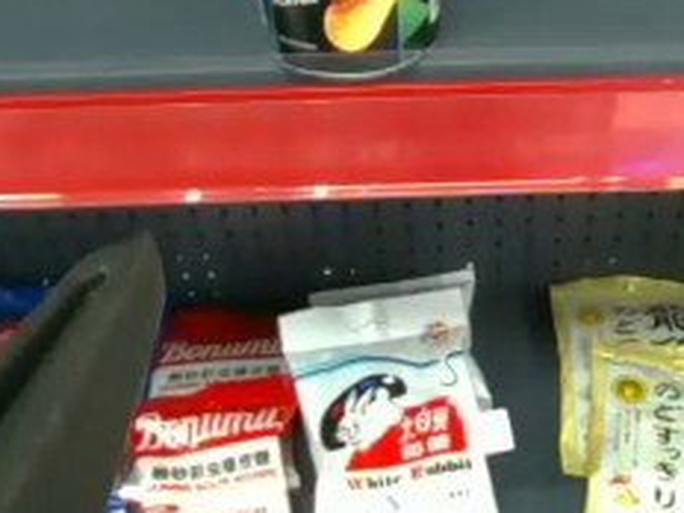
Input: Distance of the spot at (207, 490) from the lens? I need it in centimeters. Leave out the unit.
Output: 69.9
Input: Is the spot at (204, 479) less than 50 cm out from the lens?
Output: no
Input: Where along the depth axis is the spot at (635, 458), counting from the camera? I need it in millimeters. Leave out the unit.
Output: 684
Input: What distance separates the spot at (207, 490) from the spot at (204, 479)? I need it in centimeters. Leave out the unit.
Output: 0.9
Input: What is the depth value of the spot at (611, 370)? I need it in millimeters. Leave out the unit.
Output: 740
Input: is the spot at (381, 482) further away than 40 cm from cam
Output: yes
